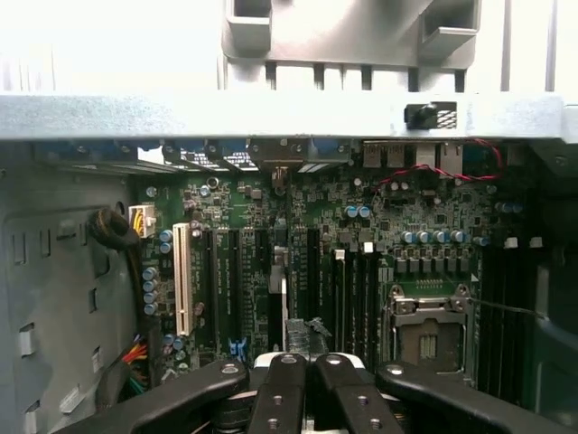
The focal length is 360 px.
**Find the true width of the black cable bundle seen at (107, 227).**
1.2 inches

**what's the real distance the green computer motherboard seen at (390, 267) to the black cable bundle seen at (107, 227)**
8.2 inches

